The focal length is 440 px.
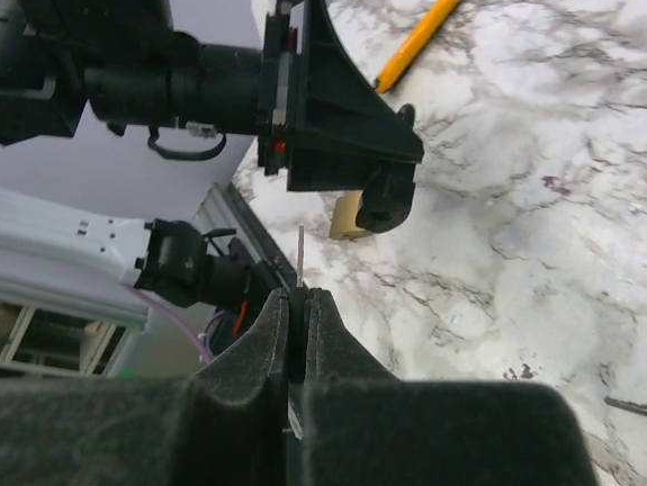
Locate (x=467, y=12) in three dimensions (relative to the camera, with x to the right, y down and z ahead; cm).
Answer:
(14.6, -23.3, 44.0)

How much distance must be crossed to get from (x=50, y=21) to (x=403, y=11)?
41.9 centimetres

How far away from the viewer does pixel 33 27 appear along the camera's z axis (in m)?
0.237

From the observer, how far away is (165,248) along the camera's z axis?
49.0 cm

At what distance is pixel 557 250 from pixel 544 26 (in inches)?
7.86

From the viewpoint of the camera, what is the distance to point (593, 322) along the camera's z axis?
263 millimetres

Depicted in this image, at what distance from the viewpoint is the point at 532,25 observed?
1.221 feet

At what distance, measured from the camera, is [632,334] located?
24.6cm

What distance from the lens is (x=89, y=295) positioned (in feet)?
2.611

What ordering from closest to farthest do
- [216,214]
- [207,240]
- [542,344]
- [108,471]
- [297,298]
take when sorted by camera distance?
[108,471] → [297,298] → [542,344] → [207,240] → [216,214]

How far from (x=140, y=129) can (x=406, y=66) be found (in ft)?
1.496

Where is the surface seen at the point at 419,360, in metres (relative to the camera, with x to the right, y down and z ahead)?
(0.076, 0.093, 0.350)

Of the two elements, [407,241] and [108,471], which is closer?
[108,471]

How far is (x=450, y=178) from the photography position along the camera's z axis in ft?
1.268

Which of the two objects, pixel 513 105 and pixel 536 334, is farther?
pixel 513 105

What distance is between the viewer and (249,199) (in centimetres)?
68.2

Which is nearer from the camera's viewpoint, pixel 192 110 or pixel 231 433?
pixel 231 433

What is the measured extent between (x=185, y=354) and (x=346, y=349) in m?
0.635

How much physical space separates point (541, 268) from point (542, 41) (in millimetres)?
196

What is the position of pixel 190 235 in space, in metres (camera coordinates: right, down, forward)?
(-0.155, -0.009, 0.514)

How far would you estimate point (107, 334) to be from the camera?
7.858 feet

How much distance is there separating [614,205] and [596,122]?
0.066m

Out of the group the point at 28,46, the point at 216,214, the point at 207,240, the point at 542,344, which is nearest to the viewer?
the point at 28,46
